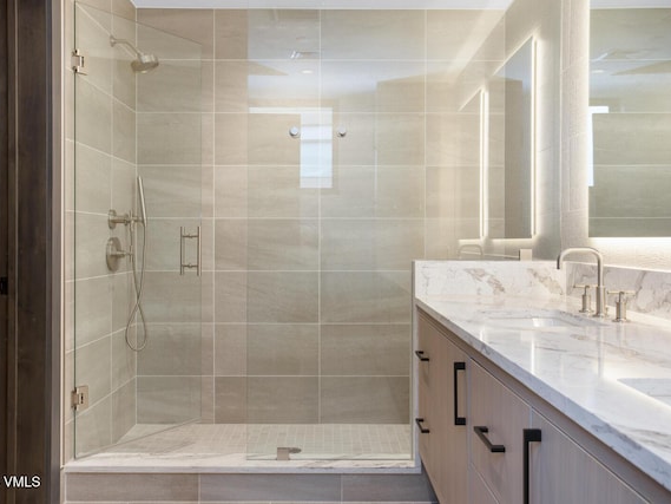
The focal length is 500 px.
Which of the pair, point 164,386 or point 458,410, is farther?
point 164,386

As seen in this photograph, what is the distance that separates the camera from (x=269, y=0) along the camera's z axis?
2.19m

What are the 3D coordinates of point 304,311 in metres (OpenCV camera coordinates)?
(-0.14, 0.27, 2.25)

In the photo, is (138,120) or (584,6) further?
(138,120)

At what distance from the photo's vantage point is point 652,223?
1.64 meters

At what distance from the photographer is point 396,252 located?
7.38 ft

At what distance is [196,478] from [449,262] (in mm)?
1421

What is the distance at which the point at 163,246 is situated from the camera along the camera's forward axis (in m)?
2.61

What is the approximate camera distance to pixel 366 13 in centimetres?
221

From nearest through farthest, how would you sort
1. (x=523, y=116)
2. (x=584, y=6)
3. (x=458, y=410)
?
(x=458, y=410)
(x=584, y=6)
(x=523, y=116)

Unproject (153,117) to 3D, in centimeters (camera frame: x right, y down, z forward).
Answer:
(-95, -71, 260)

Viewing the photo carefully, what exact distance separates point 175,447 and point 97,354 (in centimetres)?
57

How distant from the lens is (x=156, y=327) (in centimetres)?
259

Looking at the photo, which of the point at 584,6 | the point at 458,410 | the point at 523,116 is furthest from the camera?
the point at 523,116

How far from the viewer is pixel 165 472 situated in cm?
210

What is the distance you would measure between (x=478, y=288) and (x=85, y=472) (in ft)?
6.06

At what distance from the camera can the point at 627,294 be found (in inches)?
58.7

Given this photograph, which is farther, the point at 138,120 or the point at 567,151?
the point at 138,120

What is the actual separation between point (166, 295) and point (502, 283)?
1678 millimetres

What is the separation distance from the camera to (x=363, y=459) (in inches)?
83.7

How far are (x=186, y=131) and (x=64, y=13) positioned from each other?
2.54ft

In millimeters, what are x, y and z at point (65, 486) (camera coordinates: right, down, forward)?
(-1149, 999, 2109)

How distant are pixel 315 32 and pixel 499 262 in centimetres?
128
